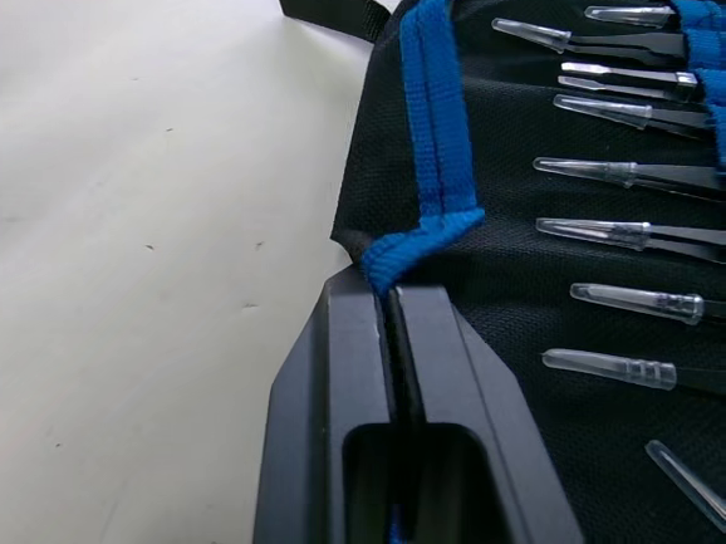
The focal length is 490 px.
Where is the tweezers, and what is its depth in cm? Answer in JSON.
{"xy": [652, 48], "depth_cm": 14.4}
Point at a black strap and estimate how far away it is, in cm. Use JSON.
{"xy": [339, 9], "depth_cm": 17.6}
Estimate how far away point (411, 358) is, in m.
0.065
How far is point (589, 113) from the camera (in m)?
0.132
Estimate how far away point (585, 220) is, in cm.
11.4
